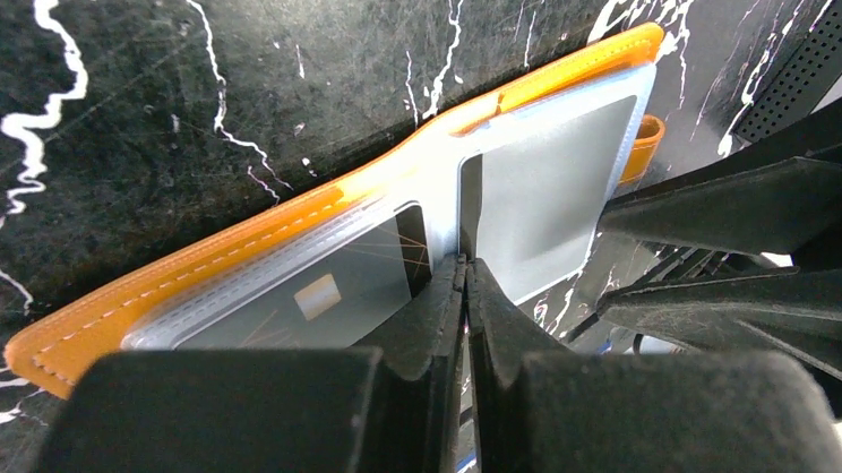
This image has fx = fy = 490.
What is the depth value of the card holder near (54,349)? (Unit: centimeters) Leave out the unit.
7.7
Lateral shift needed to align the end effector with the card holder near (54,349)? (Unit: centimeters)
left: 6.4
